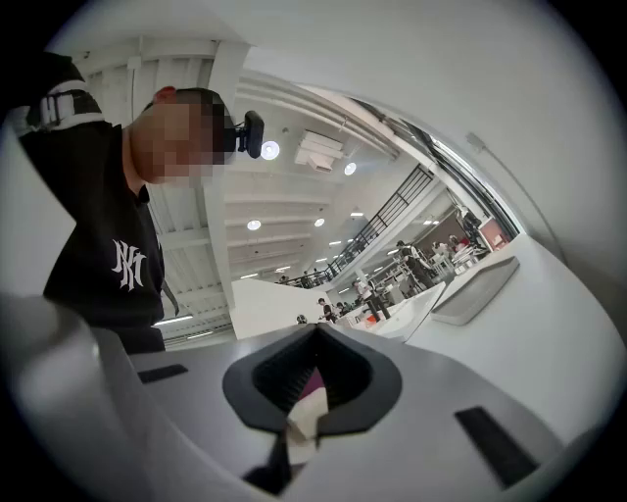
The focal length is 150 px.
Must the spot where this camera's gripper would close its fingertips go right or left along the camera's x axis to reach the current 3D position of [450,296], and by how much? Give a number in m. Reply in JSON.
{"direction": "right", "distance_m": 0.640}

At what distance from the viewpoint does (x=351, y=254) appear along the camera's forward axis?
6689 millimetres

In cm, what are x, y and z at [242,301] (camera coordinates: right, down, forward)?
(-227.0, 158.6, 421.8)

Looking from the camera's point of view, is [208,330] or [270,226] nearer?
[208,330]

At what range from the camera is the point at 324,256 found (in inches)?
291.11

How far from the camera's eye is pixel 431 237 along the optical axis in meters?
4.81

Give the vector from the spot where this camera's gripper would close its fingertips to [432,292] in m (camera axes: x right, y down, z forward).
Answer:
(0.843, 0.247, 0.768)

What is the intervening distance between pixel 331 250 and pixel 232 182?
16.788 ft

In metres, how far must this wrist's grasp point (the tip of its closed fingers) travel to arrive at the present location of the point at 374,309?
1.14

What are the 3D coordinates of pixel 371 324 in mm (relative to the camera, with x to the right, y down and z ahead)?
(453, 589, 1076)

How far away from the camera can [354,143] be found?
4.36 meters

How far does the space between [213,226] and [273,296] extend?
12.166 feet

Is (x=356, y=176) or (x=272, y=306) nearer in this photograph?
(x=272, y=306)

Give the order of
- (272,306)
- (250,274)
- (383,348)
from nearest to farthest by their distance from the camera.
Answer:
(383,348), (272,306), (250,274)

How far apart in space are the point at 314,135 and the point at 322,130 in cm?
40.9

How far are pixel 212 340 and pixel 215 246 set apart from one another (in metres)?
4.34

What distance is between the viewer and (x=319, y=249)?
742.3 centimetres

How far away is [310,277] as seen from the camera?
23.679 feet

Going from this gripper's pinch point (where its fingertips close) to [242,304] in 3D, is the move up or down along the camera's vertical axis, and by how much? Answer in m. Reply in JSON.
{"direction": "down", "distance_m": 1.607}

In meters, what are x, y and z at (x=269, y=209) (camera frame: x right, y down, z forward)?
(-1.711, -1.560, 5.344)

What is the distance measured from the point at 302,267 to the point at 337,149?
5596 mm

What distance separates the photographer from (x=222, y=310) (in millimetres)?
3976

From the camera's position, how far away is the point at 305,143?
3710 mm

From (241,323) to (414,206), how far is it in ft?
22.62

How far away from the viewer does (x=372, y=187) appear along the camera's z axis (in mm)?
5553

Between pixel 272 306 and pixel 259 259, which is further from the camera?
pixel 259 259

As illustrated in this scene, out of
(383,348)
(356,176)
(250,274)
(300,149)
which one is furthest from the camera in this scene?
(250,274)
